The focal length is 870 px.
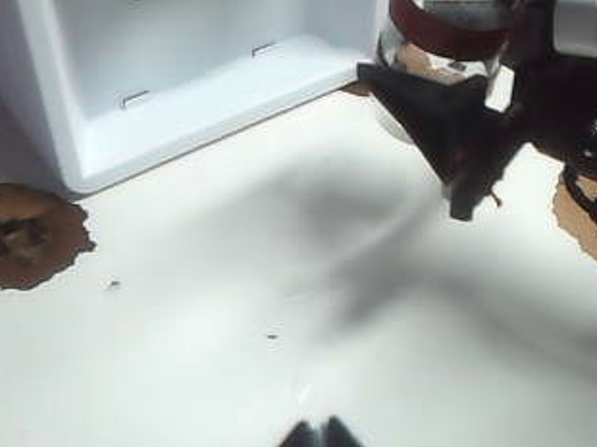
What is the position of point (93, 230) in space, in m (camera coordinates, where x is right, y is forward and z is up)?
(-0.127, 0.542, -0.004)

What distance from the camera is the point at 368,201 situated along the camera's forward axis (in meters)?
0.557

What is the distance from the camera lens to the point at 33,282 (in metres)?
0.514

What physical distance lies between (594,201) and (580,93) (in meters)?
0.196

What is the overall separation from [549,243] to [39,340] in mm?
306

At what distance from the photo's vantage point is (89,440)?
0.441 meters

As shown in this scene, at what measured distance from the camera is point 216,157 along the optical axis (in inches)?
23.01

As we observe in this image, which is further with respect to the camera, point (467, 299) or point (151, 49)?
point (151, 49)

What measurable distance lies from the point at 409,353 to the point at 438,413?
3.9cm

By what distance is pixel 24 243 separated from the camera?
0.535 m

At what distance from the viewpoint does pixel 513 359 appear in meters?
0.475

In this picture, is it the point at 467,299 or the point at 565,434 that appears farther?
the point at 467,299

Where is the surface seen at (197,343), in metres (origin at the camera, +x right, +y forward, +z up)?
(-0.056, 0.481, -0.066)

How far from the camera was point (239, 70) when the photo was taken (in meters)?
0.617

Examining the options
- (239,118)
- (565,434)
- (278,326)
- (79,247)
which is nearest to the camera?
(565,434)

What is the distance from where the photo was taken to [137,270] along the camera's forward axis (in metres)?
0.518

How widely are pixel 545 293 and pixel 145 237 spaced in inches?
9.53

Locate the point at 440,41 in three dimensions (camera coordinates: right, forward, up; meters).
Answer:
(0.066, 0.409, 0.085)

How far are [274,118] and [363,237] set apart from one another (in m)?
0.126

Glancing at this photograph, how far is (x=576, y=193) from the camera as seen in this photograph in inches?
20.64

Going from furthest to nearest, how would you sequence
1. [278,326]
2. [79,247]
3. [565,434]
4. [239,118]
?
[239,118], [79,247], [278,326], [565,434]

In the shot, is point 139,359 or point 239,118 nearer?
point 139,359

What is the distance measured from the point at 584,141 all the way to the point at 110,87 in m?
0.319
